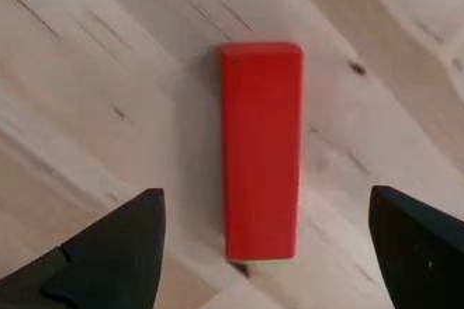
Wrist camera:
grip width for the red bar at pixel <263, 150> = 2.5 cm
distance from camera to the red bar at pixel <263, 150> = 14.6 cm
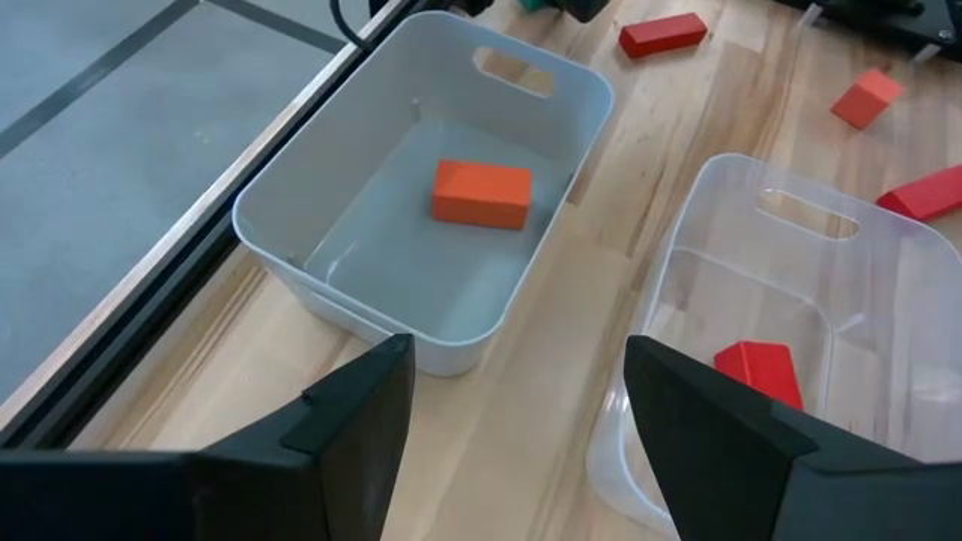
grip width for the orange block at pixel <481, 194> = 4.0 cm
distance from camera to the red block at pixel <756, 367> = 26.5 cm
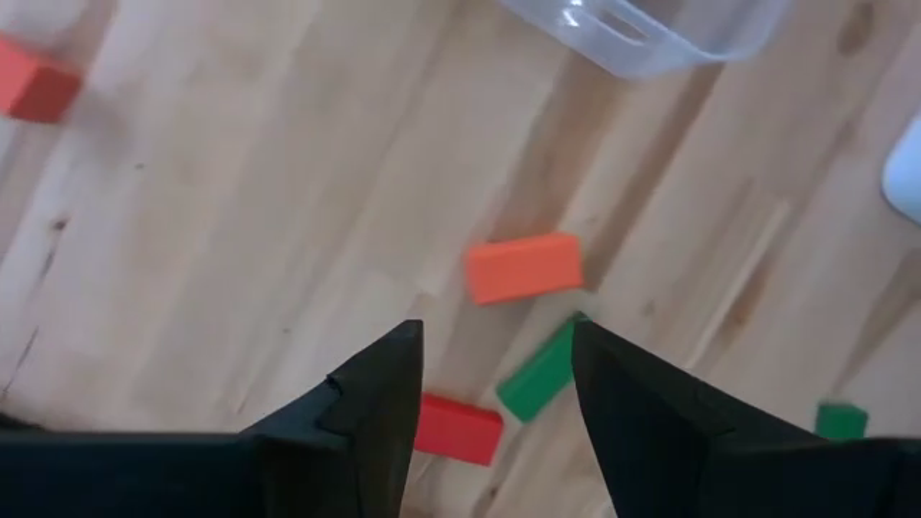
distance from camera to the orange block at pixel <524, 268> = 26.2 cm
